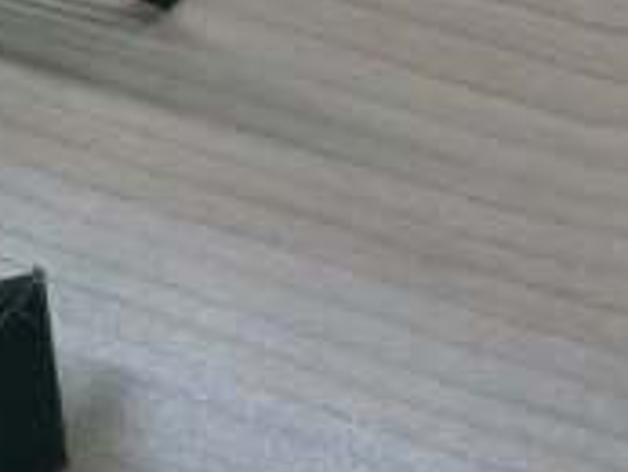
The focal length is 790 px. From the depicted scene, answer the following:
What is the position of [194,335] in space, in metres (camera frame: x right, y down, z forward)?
(-0.016, 0.013, 0.105)

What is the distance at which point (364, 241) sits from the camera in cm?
11.0

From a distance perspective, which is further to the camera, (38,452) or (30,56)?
(30,56)

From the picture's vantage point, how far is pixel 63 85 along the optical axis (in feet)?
0.413

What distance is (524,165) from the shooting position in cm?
11.4

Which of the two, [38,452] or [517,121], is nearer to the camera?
[38,452]

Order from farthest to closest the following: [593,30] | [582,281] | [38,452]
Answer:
[593,30] > [582,281] > [38,452]

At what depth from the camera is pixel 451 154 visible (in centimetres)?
11.5

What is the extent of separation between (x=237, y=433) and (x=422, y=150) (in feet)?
0.159

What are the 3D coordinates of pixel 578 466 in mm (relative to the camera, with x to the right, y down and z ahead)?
(32, 28, 93)

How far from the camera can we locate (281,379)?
3.98 inches

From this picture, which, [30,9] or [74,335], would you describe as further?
[30,9]

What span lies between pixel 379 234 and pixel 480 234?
0.046 feet

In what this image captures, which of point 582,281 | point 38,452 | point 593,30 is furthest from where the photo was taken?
point 593,30

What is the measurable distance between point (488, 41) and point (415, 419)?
2.45 inches

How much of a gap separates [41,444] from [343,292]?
0.138 ft

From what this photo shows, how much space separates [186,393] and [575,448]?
0.049 m

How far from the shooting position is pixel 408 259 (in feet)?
0.354

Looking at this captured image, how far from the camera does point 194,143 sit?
0.119 metres

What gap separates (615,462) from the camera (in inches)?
3.65

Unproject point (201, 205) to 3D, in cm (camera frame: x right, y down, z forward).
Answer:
(-1.6, -0.4, 11.4)

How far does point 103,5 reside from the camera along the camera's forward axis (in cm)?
13.4
